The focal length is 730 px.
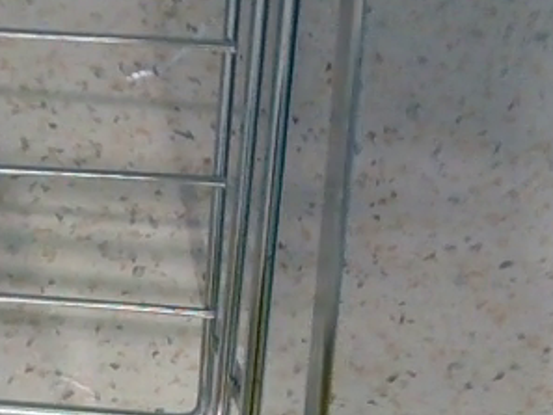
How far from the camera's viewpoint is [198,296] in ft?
0.639

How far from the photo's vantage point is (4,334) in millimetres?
195

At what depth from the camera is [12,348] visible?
0.642ft

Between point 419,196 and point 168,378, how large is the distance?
0.084m

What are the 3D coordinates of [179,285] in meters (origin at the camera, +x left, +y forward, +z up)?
(0.026, 0.194, -0.021)

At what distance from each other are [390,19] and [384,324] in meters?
0.079

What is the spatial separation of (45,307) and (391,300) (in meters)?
0.093

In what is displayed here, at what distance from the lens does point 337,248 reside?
0.633 feet

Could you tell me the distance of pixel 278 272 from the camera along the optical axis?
19.4 cm

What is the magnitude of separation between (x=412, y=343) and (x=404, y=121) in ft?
0.194

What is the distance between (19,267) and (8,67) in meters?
0.052

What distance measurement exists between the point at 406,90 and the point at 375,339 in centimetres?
6.6

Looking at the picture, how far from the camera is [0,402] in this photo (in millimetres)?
196

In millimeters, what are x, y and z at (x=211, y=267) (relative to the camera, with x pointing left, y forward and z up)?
(17, 194, -16)

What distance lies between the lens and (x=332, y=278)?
0.633 ft

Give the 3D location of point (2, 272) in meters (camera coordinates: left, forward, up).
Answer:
(0.074, 0.194, -0.018)

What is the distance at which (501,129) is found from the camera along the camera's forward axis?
191 mm

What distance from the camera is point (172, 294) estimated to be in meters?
0.195
